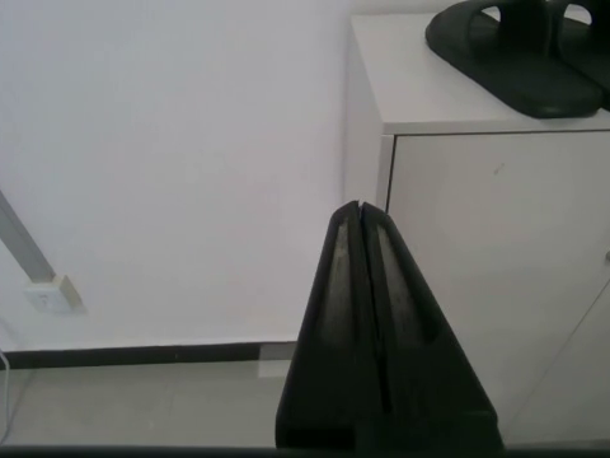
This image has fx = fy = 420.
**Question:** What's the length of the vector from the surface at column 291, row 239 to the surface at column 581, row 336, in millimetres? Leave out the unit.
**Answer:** 452

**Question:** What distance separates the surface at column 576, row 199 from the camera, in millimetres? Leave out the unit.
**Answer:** 331

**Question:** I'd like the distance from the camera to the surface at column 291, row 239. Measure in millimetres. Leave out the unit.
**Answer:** 735

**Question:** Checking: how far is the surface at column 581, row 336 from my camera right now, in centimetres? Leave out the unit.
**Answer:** 47.5

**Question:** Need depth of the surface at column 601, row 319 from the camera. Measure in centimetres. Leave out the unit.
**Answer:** 45.5

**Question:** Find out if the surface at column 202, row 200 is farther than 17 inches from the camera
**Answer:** yes

